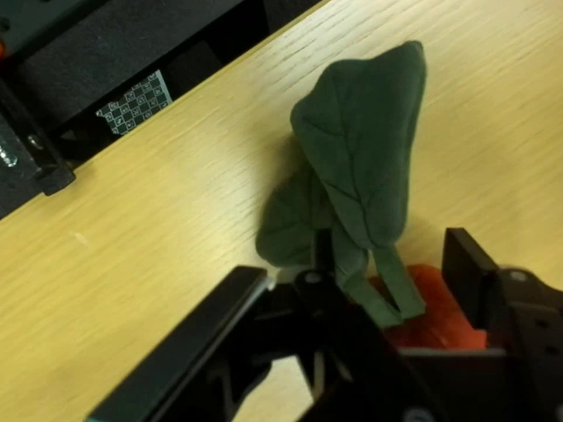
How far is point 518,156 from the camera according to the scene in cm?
22.6

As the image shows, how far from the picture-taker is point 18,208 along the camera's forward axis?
0.808ft

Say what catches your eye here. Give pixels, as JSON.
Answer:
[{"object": "leaf stems", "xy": [382, 287]}]

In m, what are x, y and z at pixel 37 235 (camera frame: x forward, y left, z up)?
(0.247, 0.132, -0.013)

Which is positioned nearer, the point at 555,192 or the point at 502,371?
the point at 502,371

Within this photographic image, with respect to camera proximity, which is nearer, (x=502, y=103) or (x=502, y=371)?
(x=502, y=371)

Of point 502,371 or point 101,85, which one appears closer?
point 502,371

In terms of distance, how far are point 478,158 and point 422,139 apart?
1.30 inches

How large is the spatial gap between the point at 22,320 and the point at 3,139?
11.0 centimetres

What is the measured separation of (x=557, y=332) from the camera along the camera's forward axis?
8.4 centimetres

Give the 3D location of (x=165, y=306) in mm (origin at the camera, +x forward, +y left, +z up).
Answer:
(249, 65, -54)

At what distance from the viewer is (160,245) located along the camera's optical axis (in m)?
0.245

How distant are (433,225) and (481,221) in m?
0.028

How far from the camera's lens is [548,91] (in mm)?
221

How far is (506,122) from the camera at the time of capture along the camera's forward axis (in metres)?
0.225

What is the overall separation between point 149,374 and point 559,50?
0.248 meters

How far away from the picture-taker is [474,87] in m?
0.224

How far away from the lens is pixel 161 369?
3.36 inches
